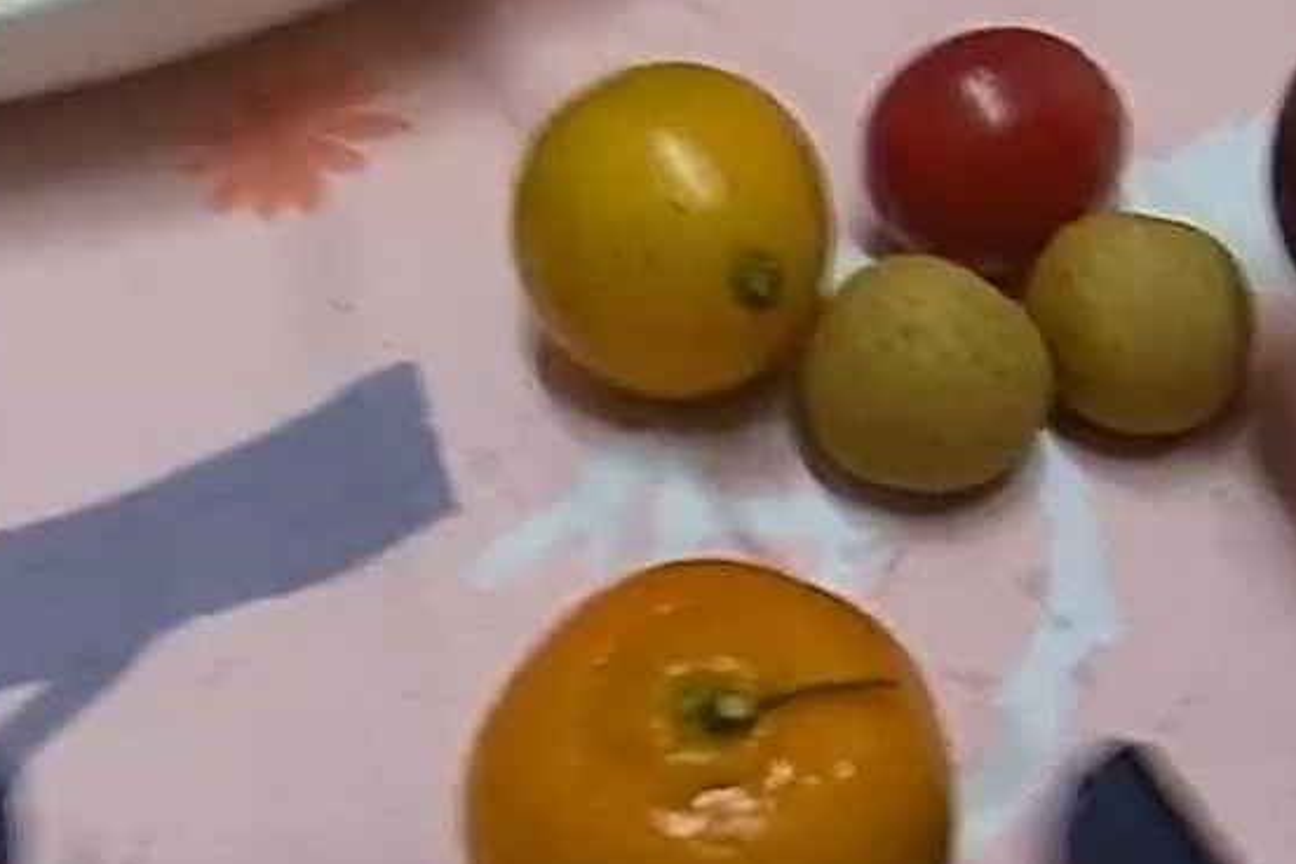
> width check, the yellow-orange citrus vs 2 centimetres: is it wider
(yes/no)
yes
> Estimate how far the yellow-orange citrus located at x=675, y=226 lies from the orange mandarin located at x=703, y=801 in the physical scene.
6.3 centimetres
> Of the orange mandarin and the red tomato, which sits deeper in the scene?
the red tomato
